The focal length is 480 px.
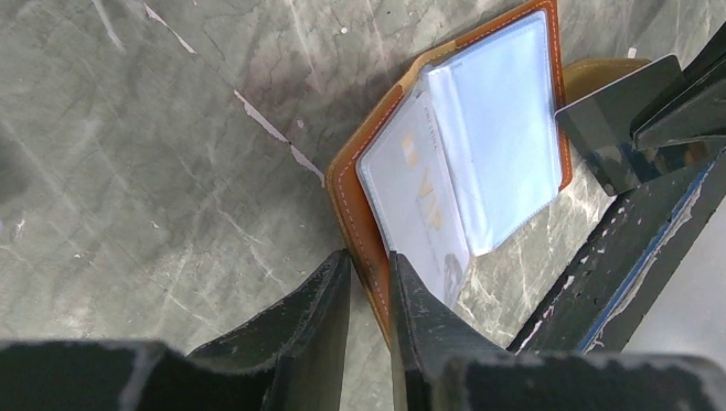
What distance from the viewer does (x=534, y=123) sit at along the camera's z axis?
8.74 inches

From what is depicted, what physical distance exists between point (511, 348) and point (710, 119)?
6.47 inches

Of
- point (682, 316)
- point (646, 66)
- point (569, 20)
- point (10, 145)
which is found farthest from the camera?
point (682, 316)

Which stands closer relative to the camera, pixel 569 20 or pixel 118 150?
pixel 118 150

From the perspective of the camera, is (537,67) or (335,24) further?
(537,67)

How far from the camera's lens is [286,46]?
0.526 feet

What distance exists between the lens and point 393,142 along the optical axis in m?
0.169

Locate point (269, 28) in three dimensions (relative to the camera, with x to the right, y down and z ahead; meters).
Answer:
(-0.030, -0.058, 0.156)

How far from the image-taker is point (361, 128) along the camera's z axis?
16.8 centimetres

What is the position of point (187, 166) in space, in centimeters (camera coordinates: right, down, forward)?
(-5.6, -1.2, 15.6)

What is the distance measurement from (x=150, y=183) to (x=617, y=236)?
0.286 meters

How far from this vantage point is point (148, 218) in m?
0.155

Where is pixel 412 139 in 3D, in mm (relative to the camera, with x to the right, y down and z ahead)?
(18, -25, 178)

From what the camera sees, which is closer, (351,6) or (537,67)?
(351,6)

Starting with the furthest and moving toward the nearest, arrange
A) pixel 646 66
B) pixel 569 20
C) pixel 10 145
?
pixel 569 20
pixel 646 66
pixel 10 145

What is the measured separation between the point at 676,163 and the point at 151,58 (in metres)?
0.247

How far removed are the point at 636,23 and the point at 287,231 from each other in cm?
22.3

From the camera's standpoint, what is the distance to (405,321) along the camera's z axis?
0.089 m

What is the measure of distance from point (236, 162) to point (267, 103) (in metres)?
0.023

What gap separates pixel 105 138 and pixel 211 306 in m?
0.069

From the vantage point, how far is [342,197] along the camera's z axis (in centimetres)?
16.2

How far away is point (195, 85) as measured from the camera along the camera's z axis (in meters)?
0.150

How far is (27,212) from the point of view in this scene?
13.8 cm
